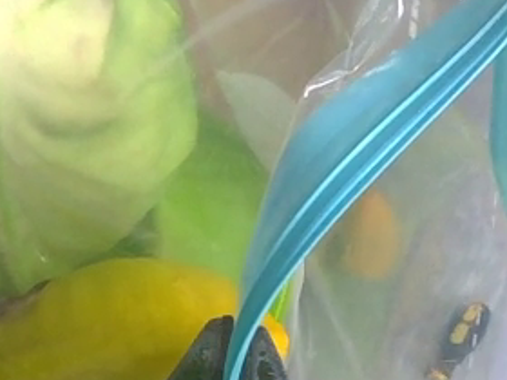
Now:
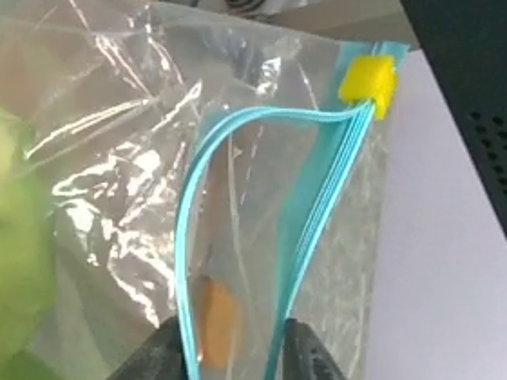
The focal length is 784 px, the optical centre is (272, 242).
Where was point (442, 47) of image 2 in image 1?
out of view
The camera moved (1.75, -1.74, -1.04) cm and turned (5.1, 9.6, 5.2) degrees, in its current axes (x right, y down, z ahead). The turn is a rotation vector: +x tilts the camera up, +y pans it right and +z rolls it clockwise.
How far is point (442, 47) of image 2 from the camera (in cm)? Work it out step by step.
Match in image 1: out of view, so can't triangulate
Depth ≈ 18.8 cm
